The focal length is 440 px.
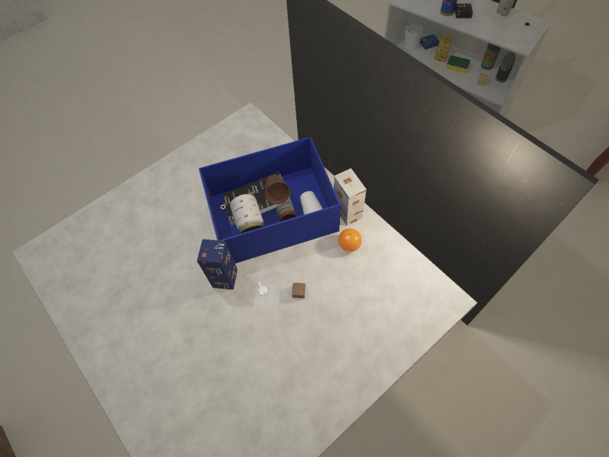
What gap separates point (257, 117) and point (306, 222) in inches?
24.85

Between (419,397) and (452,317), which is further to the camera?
(419,397)

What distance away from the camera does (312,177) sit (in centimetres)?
166.4

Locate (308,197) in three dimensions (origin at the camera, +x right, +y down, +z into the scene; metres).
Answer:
(0.013, -0.107, 1.540)

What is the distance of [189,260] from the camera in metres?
1.518

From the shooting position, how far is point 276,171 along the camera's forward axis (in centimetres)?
163.8

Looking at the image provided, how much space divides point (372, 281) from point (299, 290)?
243 mm

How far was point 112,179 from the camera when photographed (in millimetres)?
2602

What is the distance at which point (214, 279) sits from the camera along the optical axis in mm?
1395

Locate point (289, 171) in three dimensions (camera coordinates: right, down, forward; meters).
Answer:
(-0.056, -0.215, 1.663)

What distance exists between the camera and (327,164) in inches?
87.36

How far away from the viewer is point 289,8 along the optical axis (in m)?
1.667

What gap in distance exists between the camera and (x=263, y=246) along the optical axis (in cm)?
146.7

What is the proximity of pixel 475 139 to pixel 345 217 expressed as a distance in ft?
1.557

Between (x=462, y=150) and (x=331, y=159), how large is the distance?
2.807 feet

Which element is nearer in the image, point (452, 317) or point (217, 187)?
point (452, 317)

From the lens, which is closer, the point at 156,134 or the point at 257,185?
the point at 257,185
